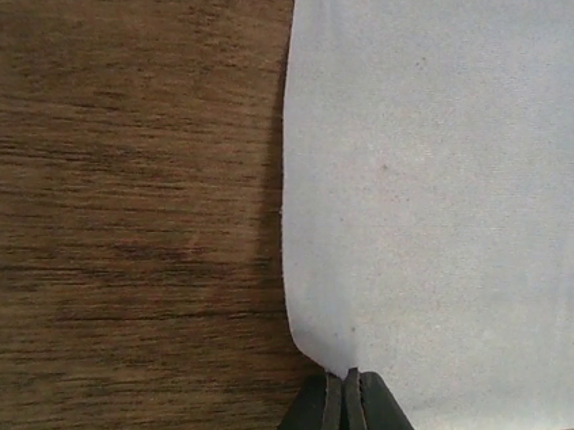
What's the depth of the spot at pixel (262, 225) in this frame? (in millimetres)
Roughly 89 millimetres from the viewpoint.

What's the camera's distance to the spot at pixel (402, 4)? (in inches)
About 3.4 inches from the camera.

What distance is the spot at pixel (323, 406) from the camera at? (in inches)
It's roughly 3.0 inches from the lens.

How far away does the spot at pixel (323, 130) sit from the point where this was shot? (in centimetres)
Estimated at 8.8 centimetres.

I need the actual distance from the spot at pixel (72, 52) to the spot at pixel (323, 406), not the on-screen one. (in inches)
Roughly 2.4 inches in a straight line.

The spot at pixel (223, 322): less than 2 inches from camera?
No.

